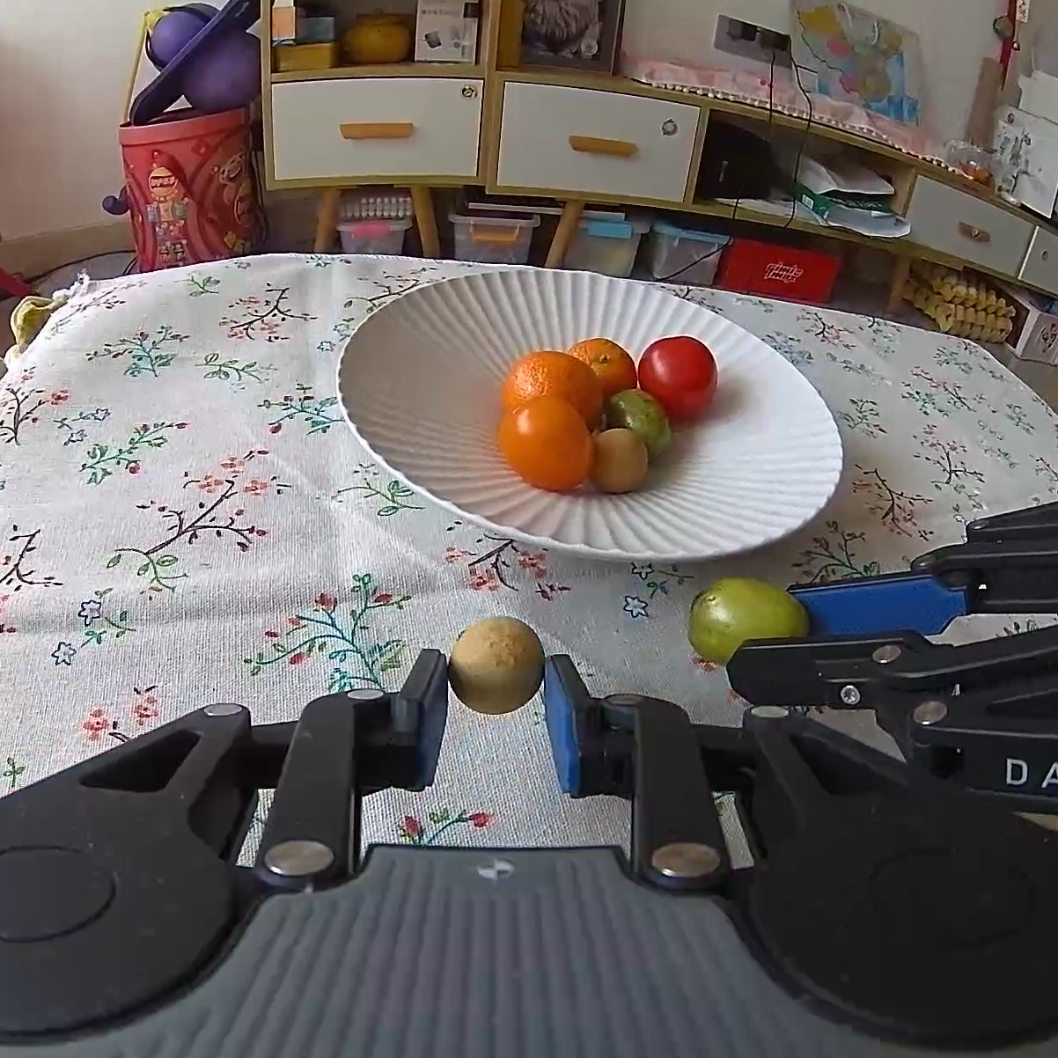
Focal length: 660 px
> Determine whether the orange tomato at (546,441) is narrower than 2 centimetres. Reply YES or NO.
NO.
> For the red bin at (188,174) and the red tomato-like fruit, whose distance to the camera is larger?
The red bin.
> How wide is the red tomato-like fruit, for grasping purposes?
About 3.6 centimetres.
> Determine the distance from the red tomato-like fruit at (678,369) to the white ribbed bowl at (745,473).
About 5.6 centimetres.
